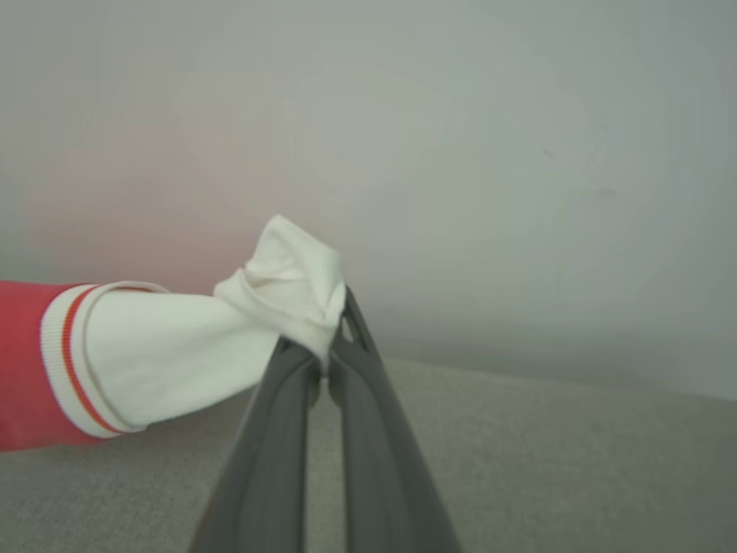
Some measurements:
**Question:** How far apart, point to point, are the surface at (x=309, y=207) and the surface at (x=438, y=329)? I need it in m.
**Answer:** I get 0.191 meters.

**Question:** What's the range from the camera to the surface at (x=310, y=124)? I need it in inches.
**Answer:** I'd estimate 10.7 inches.

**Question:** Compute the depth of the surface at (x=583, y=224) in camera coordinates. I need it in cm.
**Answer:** Roughly 32.5 centimeters from the viewpoint.

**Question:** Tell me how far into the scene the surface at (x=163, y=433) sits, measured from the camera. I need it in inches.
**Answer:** I'd estimate 7.8 inches.

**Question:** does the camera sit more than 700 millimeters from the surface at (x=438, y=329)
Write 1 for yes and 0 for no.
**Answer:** 0

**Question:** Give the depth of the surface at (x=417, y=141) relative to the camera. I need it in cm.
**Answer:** It's roughly 27.9 centimeters from the lens.

